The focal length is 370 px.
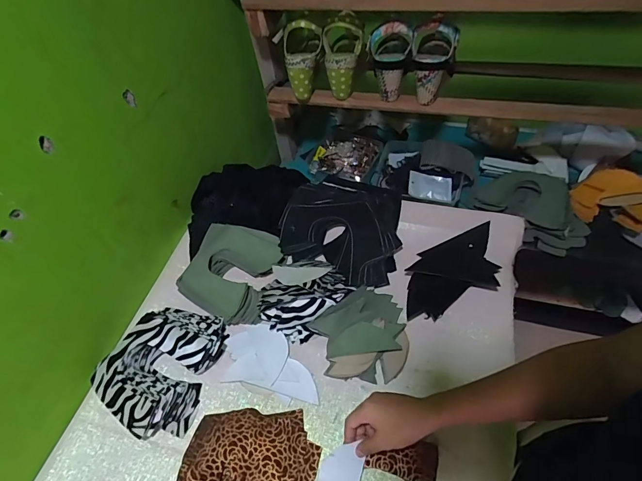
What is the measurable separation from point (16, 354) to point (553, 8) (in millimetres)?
899

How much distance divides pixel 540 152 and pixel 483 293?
1.665ft

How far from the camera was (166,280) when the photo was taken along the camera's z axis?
2.260ft

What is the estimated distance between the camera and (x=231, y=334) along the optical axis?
612 millimetres

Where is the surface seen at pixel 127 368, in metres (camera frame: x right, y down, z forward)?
(-0.286, 0.190, 0.553)

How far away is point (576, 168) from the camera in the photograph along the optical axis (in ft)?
2.974

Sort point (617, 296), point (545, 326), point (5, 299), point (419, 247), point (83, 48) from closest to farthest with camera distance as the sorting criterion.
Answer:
point (5, 299) → point (83, 48) → point (419, 247) → point (617, 296) → point (545, 326)

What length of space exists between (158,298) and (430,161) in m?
0.687

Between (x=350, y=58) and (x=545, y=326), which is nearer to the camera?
(x=350, y=58)

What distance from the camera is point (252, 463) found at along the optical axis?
483 millimetres

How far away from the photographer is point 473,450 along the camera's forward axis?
48.1 centimetres

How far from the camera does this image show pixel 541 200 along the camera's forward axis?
836 millimetres

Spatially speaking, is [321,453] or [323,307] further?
[323,307]

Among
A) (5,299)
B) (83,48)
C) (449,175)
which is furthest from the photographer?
(449,175)

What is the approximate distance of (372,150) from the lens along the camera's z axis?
939 mm

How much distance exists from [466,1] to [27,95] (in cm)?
62.7

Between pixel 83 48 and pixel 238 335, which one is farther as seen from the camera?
pixel 238 335

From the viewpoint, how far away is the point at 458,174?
0.861 m

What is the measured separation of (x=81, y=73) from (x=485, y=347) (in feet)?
2.226

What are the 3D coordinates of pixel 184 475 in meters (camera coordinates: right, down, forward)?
(-0.173, 0.299, 0.477)

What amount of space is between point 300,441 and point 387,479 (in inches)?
4.69

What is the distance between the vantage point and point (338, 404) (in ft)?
1.749

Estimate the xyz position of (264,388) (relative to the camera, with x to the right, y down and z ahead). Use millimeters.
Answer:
(-83, 218, 550)
